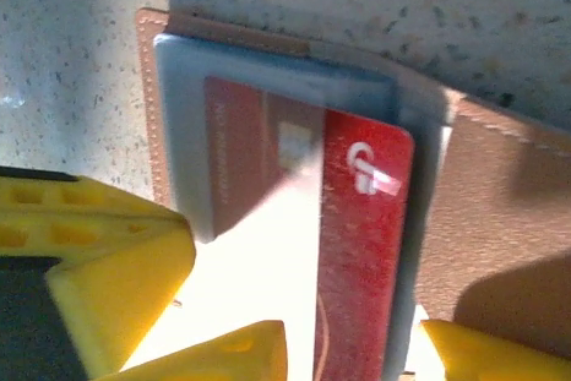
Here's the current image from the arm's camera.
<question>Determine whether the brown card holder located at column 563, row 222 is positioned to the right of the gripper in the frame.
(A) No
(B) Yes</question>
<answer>B</answer>
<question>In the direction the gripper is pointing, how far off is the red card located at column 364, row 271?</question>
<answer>15 millimeters</answer>
